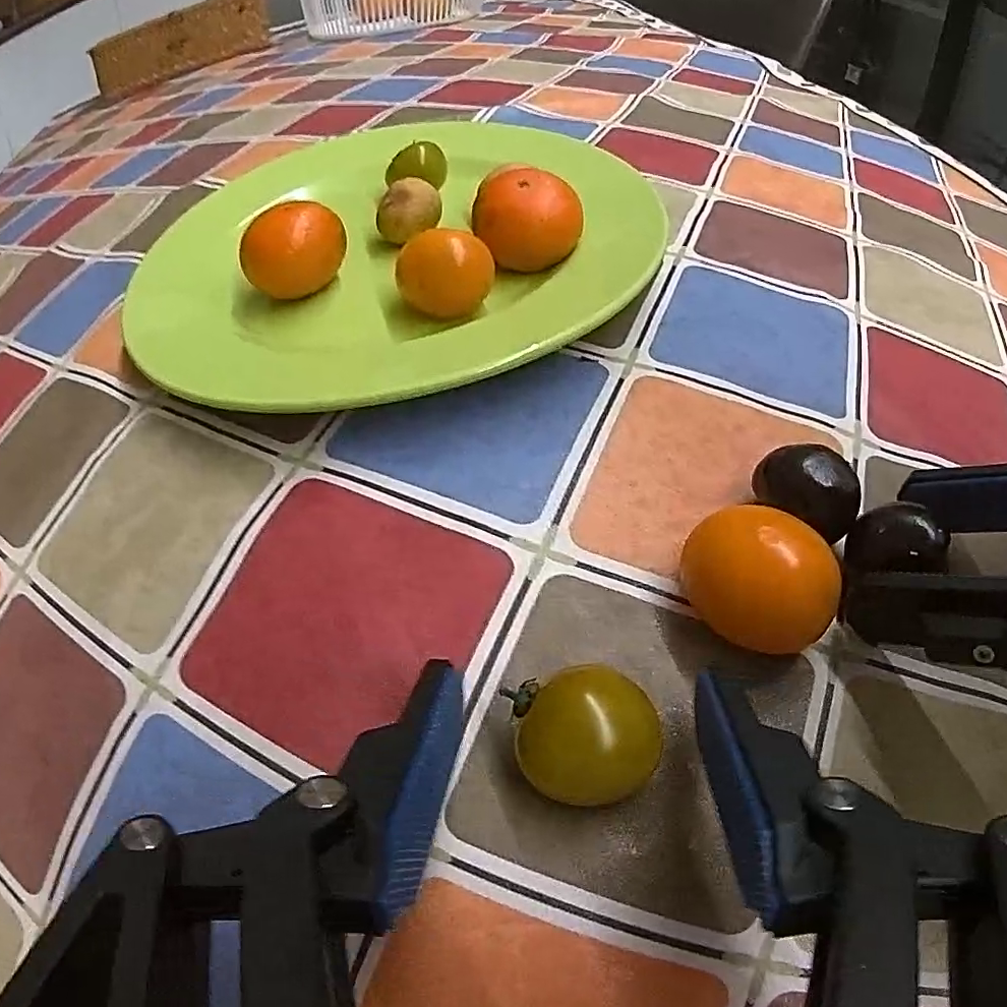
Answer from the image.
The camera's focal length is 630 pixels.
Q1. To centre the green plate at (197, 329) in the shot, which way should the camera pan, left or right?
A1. left

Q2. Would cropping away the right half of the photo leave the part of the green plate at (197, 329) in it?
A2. yes

